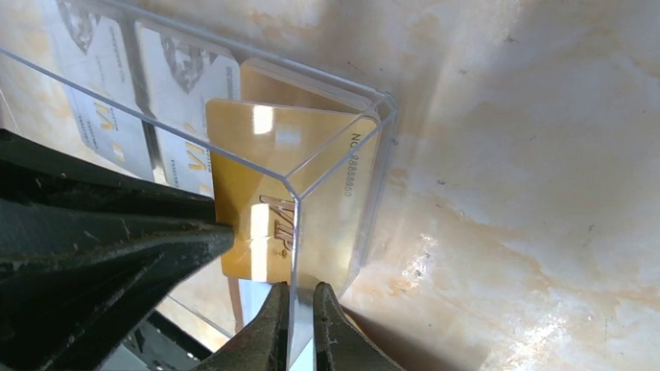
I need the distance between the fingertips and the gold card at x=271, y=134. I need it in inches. 2.2
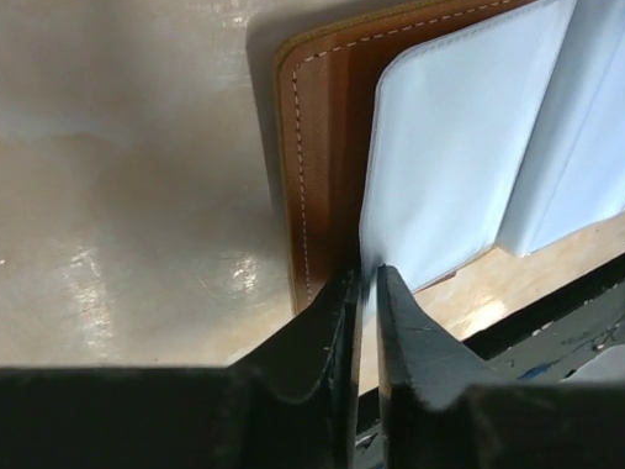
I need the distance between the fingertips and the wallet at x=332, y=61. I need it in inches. 2.7
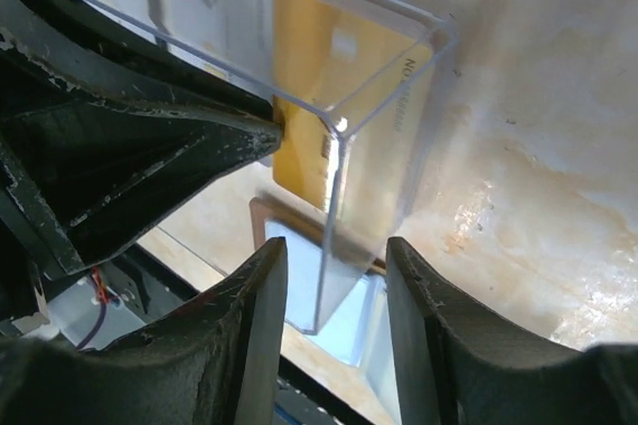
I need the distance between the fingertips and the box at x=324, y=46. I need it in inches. 2.5
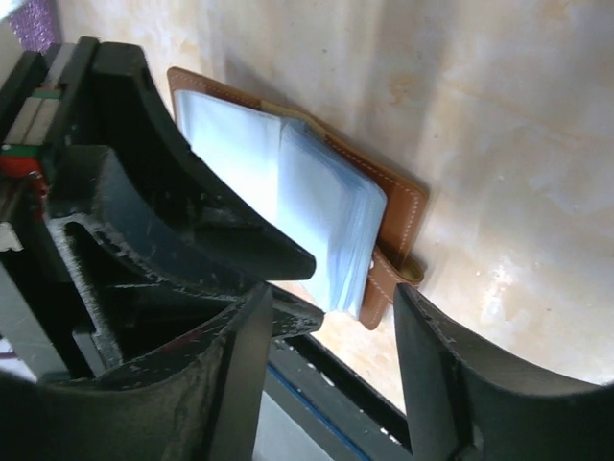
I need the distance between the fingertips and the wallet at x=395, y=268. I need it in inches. 2.4
